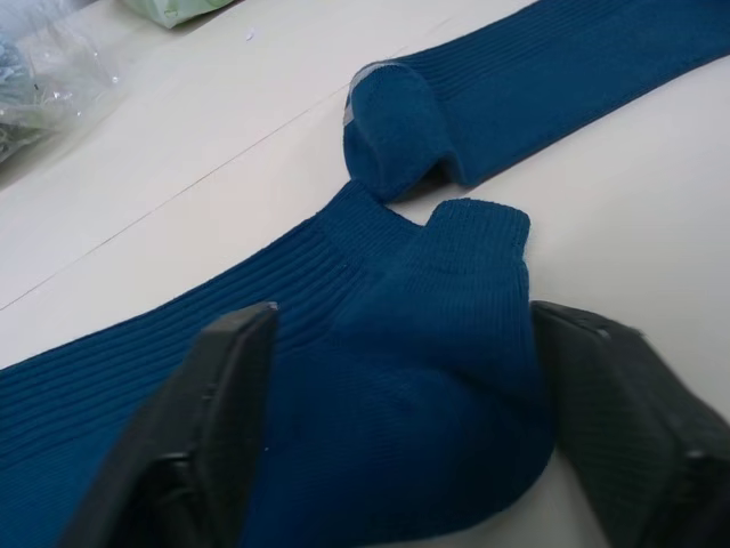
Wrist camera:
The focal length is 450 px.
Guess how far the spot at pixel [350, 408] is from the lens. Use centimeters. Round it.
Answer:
About 9 centimeters.
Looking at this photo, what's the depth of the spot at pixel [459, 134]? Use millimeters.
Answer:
About 155 millimeters.
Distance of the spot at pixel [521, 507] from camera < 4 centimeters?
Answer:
No.
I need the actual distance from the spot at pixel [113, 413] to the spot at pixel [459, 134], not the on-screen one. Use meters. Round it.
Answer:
About 0.14 meters.
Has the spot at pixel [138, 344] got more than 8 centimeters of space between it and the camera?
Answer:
Yes.
